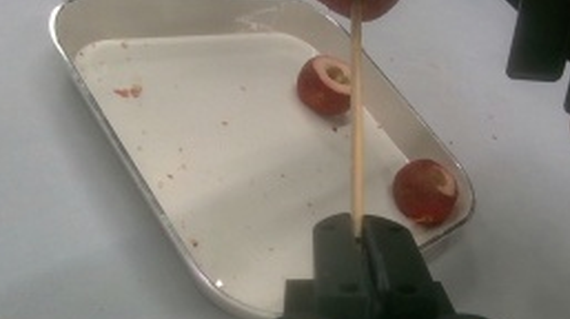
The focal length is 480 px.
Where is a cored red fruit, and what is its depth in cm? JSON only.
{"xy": [422, 184], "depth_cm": 21.2}
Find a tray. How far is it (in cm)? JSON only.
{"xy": [185, 60], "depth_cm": 21.2}
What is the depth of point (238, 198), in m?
0.182
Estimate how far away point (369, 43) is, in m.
0.303
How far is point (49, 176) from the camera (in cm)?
15.5
